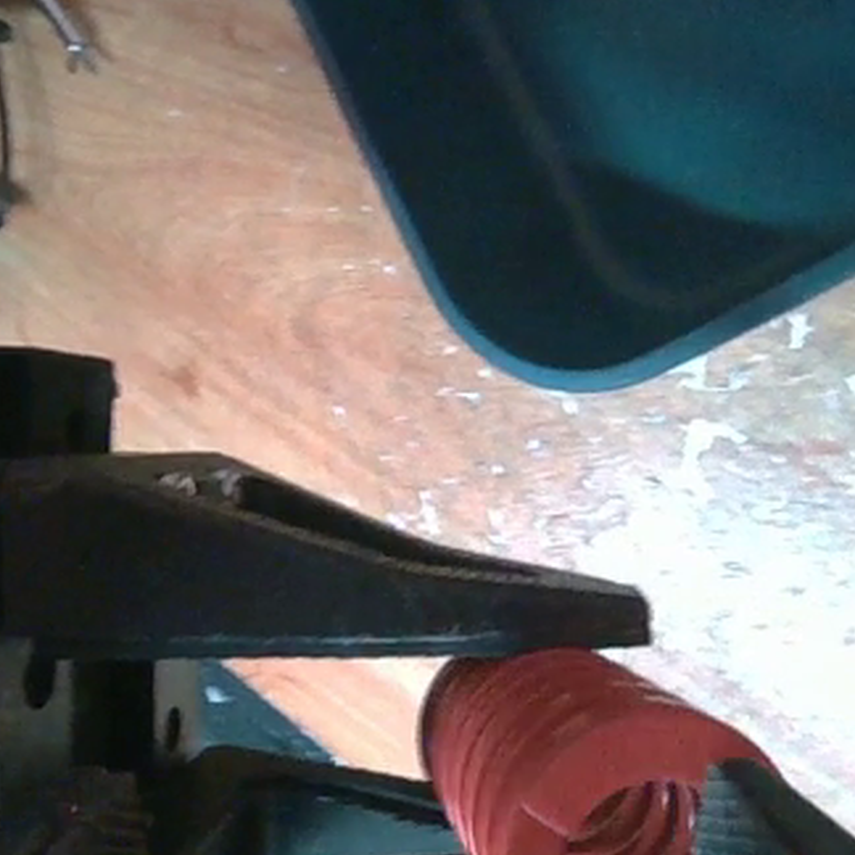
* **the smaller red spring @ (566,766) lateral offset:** Right: 1.3 centimeters.
